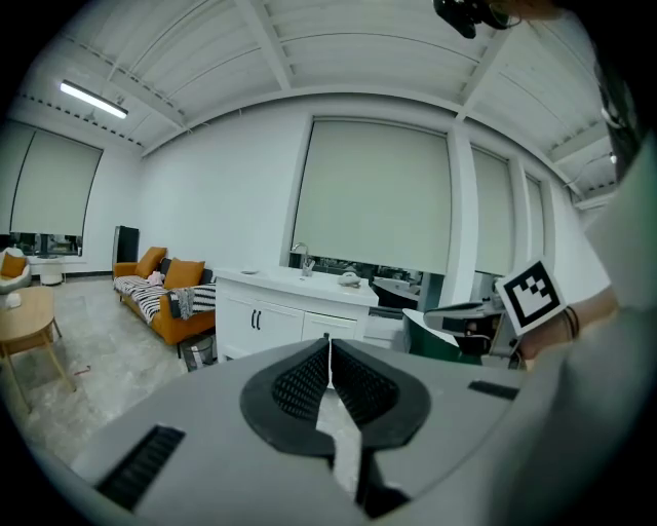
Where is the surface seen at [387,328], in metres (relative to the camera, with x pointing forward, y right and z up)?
(1.263, 0.532, -0.583)

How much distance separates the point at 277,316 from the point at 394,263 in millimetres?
1127

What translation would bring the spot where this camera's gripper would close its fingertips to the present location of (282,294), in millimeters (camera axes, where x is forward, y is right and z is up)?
(746, -263, -129)

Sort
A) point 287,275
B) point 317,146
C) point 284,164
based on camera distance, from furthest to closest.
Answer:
point 317,146 > point 284,164 > point 287,275

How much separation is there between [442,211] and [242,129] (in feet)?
8.21

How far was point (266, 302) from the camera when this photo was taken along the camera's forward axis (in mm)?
871

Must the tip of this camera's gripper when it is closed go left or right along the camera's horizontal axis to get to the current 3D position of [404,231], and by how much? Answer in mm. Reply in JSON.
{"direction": "right", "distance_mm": 738}

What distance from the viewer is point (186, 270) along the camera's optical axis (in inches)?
51.28

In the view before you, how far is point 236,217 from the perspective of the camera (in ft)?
4.67

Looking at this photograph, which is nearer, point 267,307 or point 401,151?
point 267,307

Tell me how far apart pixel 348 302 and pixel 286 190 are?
1.16 metres

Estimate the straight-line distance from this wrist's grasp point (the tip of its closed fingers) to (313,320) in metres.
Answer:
0.78

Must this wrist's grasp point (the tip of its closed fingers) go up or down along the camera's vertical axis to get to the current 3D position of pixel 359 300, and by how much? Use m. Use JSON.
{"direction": "down", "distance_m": 0.139}

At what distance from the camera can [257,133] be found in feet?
4.60

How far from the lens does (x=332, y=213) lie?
4.849 ft

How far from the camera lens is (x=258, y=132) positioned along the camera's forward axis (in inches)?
55.15

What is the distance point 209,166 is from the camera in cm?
149.7

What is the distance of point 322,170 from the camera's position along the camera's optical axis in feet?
4.86

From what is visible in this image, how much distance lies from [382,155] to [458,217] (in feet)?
3.25

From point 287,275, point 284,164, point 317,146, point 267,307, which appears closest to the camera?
point 267,307

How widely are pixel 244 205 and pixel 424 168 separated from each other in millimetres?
1908

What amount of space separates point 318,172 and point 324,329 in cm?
148.2

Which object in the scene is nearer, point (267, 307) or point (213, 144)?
point (267, 307)

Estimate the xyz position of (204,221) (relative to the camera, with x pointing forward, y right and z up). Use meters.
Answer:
(1.493, -1.421, 0.478)

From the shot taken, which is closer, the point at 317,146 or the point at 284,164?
the point at 284,164

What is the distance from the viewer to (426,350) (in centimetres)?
74.6

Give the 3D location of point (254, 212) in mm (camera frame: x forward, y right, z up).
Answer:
(1392, -716, 492)
